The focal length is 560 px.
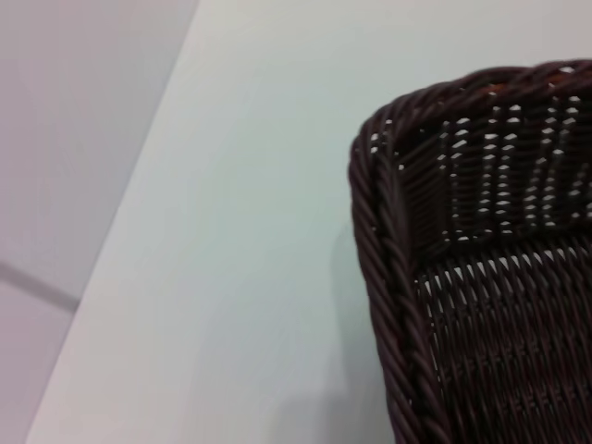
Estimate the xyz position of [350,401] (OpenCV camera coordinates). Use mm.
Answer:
(39, 114, 365)

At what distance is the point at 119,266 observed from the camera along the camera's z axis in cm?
42.6

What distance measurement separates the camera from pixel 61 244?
39.4 centimetres

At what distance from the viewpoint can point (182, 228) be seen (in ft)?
1.429

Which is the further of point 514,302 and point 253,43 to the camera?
point 253,43

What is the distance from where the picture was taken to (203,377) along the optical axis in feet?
1.237

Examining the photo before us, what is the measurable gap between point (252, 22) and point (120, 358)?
31.9 centimetres

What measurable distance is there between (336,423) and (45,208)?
0.238 m

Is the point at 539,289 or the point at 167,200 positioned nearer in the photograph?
the point at 539,289

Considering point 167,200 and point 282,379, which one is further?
point 167,200

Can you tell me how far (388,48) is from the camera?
0.475m

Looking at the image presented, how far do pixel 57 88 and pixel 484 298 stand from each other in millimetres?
322

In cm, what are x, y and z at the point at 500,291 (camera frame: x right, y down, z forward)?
(13.8, 4.4, 37.1)

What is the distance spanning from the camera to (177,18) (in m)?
0.522

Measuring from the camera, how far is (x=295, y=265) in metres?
0.406

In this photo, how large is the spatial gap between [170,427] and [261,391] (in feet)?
0.200

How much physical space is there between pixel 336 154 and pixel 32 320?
9.75 inches

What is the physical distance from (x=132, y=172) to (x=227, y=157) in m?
0.079

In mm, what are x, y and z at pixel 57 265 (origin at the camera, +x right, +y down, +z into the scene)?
(-160, 29, 392)

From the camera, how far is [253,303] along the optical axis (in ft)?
1.304

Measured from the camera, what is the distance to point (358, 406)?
363mm
